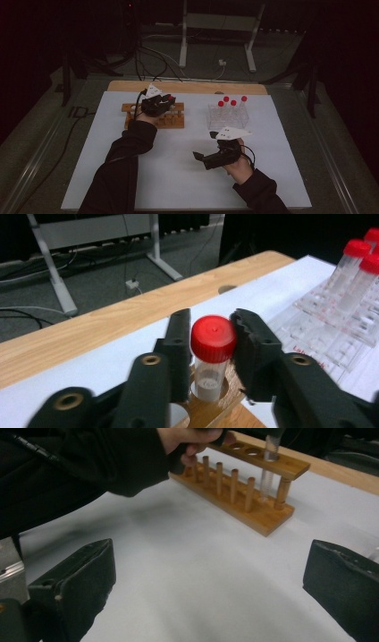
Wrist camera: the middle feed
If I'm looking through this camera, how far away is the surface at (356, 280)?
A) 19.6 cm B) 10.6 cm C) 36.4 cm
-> A
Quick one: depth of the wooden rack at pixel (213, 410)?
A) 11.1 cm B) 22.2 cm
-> A
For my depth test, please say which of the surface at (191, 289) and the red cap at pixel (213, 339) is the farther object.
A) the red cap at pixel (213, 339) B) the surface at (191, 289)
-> B
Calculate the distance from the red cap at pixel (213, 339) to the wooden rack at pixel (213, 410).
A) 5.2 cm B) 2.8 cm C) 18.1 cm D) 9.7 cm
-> A
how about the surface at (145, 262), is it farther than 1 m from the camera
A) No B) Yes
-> B
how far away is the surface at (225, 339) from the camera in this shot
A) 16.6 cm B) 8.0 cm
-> B
